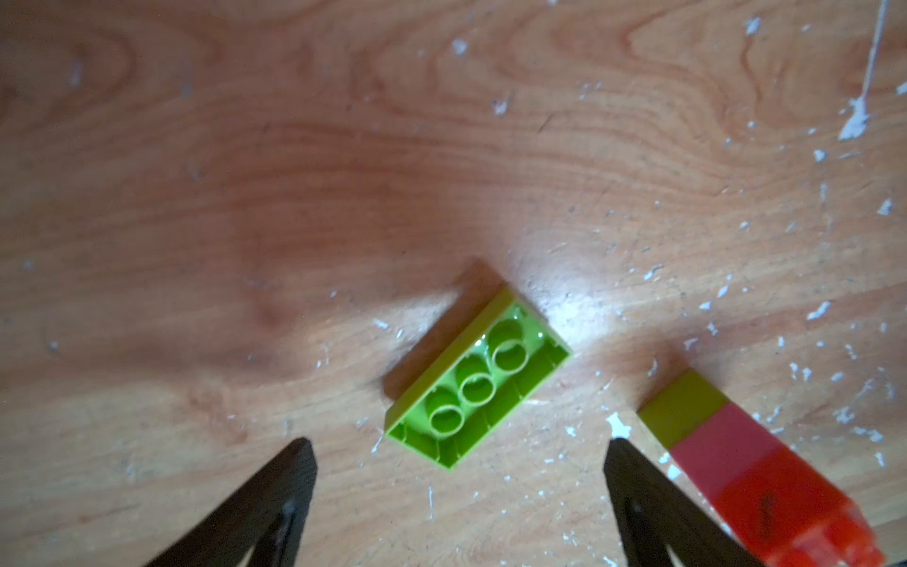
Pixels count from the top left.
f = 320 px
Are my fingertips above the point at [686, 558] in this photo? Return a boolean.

true

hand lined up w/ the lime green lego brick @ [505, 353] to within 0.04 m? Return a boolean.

true

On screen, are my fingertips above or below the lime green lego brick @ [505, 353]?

below

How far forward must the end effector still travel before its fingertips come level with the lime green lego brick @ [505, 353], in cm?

approximately 2.7 cm

